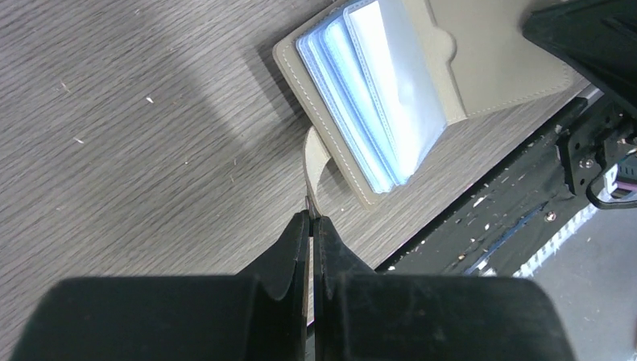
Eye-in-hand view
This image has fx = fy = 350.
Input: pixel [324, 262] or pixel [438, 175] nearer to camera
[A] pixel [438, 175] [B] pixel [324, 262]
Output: B
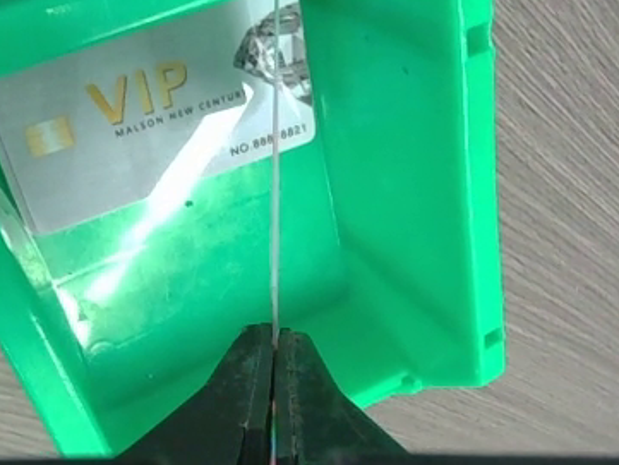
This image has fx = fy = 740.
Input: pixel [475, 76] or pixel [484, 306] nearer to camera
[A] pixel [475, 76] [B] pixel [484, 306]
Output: A
